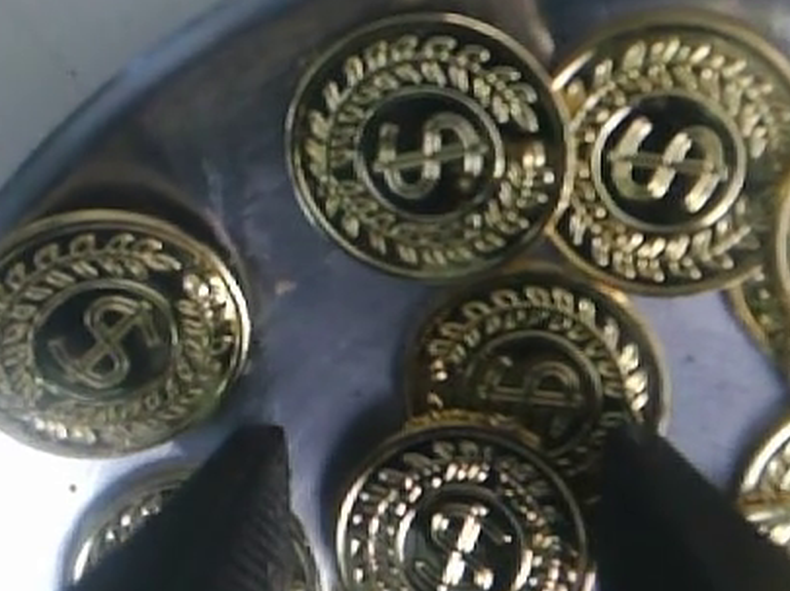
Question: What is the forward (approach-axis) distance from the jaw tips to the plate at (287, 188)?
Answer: Around 0.9cm

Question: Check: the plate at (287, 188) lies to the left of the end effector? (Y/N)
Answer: Y

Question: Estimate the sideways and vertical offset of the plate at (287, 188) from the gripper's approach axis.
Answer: Left 2.0cm, then up 3.8cm

